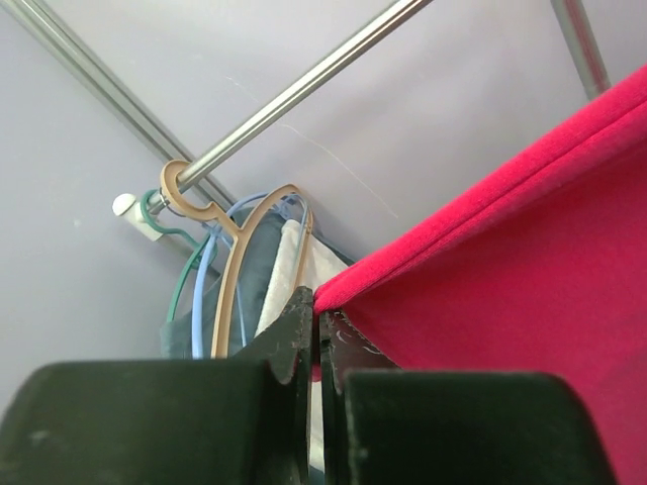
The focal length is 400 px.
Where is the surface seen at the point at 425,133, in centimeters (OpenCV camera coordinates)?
(15.2, -17.1, 59.7)

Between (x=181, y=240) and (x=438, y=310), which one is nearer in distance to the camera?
(x=438, y=310)

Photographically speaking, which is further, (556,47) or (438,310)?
(556,47)

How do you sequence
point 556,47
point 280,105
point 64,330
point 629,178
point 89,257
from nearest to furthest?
point 629,178 < point 280,105 < point 64,330 < point 89,257 < point 556,47

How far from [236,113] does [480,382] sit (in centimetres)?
61.5

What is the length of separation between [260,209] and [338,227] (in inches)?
8.36

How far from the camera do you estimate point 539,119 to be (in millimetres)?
575

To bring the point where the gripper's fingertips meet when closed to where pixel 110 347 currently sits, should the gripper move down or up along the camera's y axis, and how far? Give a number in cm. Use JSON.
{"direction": "down", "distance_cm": 9.1}

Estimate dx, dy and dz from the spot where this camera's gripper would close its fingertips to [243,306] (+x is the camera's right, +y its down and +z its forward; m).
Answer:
(-0.094, 0.052, 0.315)

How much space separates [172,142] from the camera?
2.018ft

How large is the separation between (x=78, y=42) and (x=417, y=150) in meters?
0.51

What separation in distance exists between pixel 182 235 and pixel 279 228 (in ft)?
0.59

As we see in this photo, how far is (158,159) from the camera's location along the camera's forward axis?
2.003 feet

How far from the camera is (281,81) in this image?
55.7 centimetres

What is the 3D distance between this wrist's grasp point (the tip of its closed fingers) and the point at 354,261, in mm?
622

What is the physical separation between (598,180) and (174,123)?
0.60 m

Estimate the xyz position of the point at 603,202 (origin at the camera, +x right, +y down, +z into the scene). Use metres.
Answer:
(0.089, -0.014, 0.125)

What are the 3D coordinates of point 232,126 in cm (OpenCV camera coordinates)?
(-14.3, -18.4, 60.4)

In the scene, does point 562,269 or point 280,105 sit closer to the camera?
point 562,269

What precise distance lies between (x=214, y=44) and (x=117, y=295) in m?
0.35

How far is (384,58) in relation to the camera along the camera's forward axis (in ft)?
1.74

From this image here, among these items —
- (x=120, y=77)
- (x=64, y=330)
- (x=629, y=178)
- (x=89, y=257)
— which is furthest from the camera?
(x=120, y=77)

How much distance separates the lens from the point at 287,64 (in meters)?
0.54

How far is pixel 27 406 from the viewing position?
0.102 feet

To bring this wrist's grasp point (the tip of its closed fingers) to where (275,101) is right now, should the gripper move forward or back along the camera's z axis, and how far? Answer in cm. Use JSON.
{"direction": "forward", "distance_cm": 22.8}

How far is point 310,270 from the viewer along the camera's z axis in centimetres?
60.7

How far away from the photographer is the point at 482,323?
145 millimetres
